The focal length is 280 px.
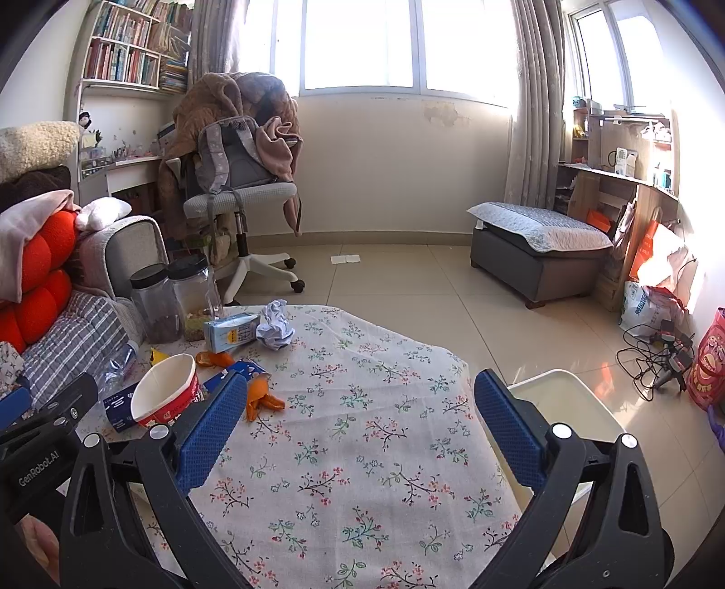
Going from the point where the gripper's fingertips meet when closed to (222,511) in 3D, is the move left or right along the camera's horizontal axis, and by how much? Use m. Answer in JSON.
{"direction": "left", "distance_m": 0.163}

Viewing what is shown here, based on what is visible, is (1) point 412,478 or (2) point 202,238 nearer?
(1) point 412,478

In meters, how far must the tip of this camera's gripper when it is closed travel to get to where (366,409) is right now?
0.27

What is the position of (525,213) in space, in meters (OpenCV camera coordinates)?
(0.792, -0.401, 1.151)

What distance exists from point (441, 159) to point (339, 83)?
87.2 centimetres

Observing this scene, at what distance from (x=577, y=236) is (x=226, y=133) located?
1.65 metres

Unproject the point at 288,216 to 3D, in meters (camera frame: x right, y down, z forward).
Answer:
(-0.390, -0.419, 1.401)

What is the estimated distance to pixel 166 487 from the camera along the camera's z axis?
4.2 cm

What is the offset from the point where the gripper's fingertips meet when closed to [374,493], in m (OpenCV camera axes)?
(0.012, 0.182, 0.124)

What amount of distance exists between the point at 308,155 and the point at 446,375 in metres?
1.73

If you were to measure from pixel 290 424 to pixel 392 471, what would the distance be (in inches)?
6.08

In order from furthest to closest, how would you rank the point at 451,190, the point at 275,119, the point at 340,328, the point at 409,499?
1. the point at 451,190
2. the point at 275,119
3. the point at 340,328
4. the point at 409,499

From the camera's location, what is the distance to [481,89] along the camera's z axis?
56.06 inches

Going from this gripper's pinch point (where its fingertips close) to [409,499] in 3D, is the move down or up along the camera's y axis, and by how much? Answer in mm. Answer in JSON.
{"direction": "down", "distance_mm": 185}

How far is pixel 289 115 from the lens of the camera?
3.876 ft

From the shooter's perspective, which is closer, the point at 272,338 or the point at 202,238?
the point at 272,338

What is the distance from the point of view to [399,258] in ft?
5.54

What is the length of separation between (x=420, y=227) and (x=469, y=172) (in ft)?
1.77

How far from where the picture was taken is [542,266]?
3.280 feet

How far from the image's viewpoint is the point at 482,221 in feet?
4.58

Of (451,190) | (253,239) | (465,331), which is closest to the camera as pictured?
(465,331)

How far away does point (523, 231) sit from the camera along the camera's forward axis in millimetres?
1033

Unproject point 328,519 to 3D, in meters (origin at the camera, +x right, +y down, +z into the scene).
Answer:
(-0.036, 0.239, 0.227)

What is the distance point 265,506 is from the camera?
0.23 metres

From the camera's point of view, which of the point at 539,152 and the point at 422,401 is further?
the point at 539,152

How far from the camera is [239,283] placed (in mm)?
1193

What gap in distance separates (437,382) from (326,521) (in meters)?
0.26
